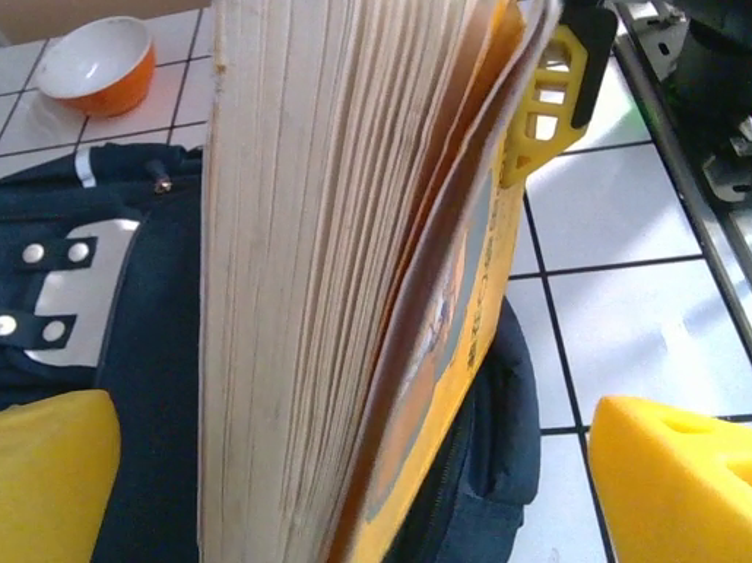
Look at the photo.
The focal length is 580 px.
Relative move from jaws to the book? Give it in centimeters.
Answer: Right: 0.0 centimetres; up: 3.7 centimetres; forward: 0.3 centimetres
